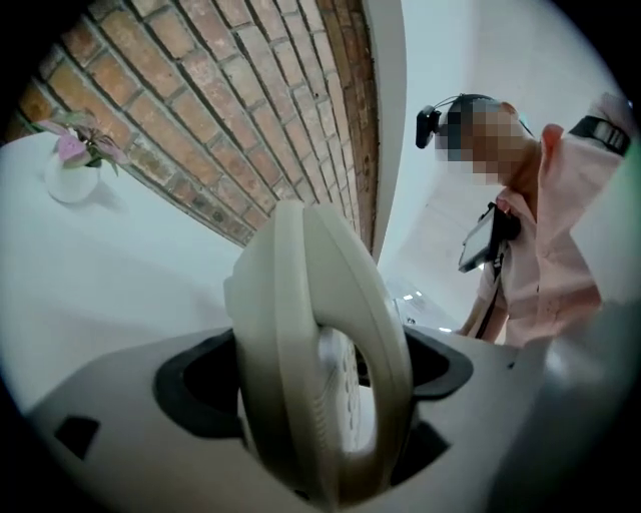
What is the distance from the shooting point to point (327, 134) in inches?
15.27

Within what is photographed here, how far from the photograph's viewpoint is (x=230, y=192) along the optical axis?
0.313 metres

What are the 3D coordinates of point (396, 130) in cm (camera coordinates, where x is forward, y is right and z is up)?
(42.3, 27.3, 45.0)

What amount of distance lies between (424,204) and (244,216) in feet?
7.770

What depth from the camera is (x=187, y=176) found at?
22.2 centimetres

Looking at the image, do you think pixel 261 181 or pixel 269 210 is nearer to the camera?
pixel 261 181

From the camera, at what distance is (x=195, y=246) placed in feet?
0.782

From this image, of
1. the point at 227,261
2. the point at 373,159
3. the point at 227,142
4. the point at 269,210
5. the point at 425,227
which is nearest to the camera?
the point at 227,142

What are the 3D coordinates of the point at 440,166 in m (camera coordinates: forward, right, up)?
(1.248, 1.292, 0.954)

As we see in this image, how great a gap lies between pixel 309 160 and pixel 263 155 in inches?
5.98

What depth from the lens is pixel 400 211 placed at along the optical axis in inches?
40.30

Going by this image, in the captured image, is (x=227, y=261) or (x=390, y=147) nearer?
(x=227, y=261)

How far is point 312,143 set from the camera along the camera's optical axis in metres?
0.379

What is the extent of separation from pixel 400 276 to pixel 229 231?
14.012 feet

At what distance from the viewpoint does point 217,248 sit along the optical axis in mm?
306

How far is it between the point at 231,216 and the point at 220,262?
131mm

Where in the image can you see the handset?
[310, 330]

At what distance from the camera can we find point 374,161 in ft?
2.104
